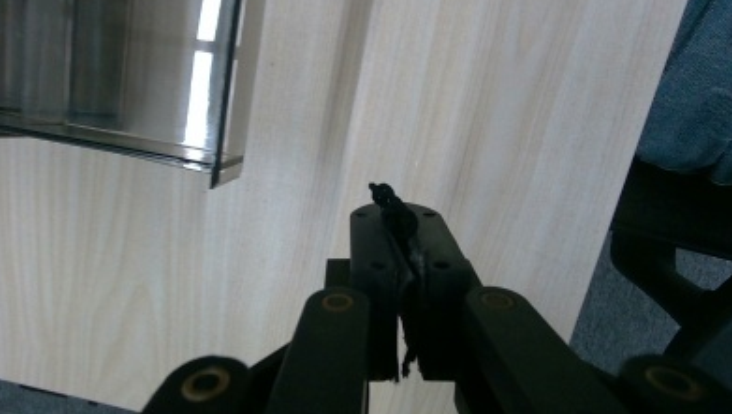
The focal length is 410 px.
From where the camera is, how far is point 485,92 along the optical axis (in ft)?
0.66

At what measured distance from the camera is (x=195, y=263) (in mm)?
230

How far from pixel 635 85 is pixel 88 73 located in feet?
0.91

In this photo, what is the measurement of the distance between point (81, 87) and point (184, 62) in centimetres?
5.8

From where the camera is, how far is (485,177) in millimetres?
210

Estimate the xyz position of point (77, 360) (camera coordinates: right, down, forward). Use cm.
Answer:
(-18.0, 9.6, 24.9)

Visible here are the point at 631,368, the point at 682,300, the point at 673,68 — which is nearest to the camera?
the point at 631,368

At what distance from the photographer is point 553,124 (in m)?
0.20

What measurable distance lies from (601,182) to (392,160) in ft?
0.35

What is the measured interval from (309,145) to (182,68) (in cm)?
7.6

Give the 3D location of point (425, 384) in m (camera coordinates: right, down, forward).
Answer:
(0.035, 0.103, 0.235)

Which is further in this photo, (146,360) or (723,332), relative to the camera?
(146,360)

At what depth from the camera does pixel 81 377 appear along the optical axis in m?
0.25

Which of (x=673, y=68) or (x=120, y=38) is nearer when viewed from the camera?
(x=120, y=38)

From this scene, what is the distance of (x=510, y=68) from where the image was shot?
0.20 m

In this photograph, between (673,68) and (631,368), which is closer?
(631,368)

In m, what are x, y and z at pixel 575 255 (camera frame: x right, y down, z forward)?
(0.111, 0.026, 0.215)

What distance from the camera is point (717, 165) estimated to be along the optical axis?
27.0 cm

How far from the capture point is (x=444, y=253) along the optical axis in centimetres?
8.7

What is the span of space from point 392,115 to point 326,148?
0.124 ft

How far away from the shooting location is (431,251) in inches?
3.44

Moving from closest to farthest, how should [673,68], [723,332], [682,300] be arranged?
1. [723,332]
2. [673,68]
3. [682,300]

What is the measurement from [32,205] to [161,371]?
123 millimetres
